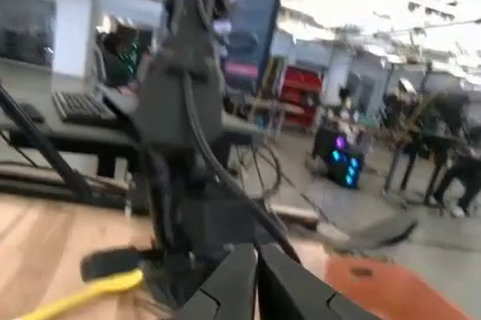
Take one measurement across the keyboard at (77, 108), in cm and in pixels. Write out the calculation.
Actual size ≈ 15.2 cm
Edges: (56, 106), (109, 111)
Size in pixels = sqrt((109 - 56)^2 + (111 - 106)^2) = 53 px
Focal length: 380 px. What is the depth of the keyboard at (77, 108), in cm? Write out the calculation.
Depth = focal length * actual size / size in pixels = 380 * 15.2 / 53 = 109.0 cm
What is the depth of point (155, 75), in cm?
26.9
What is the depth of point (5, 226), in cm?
57.8
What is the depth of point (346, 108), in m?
5.464
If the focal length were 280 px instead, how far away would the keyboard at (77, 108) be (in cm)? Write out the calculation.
Depth = focal length * actual size / size in pixels = 280 * 15.2 / 53 = 80.3 cm
